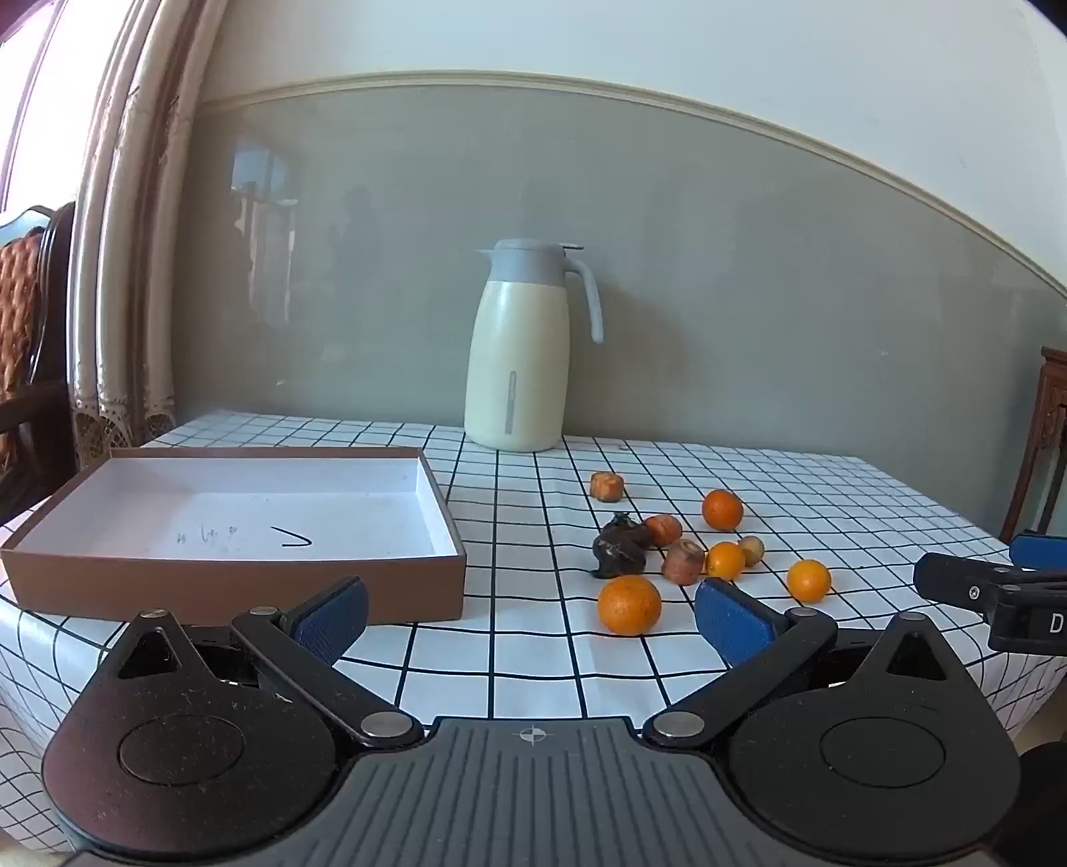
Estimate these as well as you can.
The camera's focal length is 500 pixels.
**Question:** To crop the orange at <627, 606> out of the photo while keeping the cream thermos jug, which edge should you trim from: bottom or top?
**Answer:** bottom

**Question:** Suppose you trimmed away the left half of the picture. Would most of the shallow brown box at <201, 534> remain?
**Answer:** no

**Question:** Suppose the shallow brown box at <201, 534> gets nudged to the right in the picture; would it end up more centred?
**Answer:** yes

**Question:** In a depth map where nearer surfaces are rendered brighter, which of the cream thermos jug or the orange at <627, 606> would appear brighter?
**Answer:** the orange

